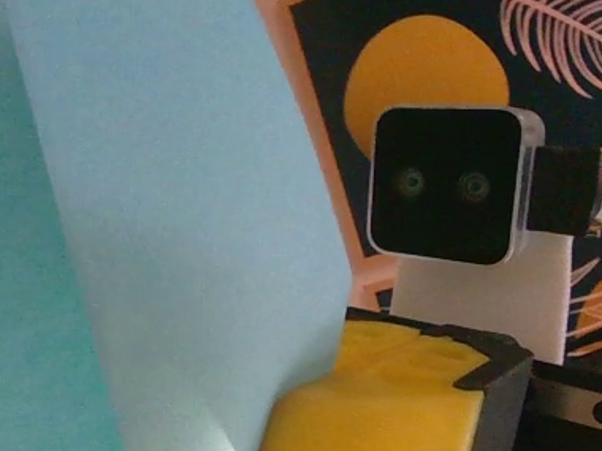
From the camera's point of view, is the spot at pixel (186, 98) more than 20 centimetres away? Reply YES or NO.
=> NO
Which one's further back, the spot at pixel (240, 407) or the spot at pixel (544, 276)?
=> the spot at pixel (544, 276)
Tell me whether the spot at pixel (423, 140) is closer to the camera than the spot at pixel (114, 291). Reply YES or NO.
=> NO
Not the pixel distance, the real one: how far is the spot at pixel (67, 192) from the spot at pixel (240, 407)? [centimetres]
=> 4.3 centimetres
